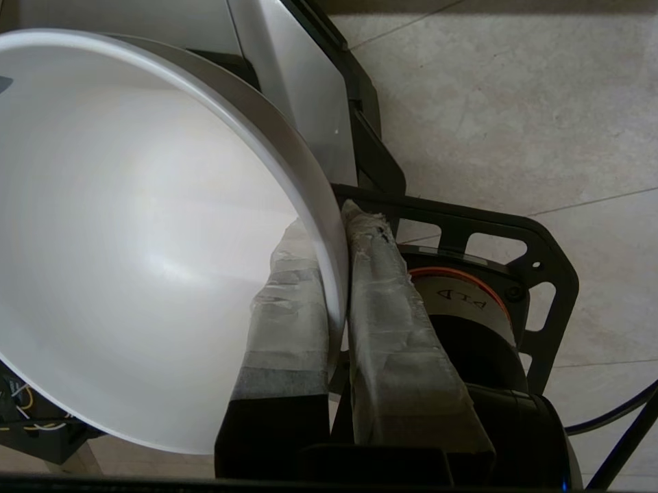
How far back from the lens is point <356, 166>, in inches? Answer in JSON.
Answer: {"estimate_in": 19.8}
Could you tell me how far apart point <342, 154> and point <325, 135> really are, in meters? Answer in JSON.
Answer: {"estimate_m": 0.029}
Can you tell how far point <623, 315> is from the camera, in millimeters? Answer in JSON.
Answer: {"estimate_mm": 760}
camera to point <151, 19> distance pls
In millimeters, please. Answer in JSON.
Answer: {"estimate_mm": 443}
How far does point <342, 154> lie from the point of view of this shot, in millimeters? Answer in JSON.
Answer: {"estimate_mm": 484}
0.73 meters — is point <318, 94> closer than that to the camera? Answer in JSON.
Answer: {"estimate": true}
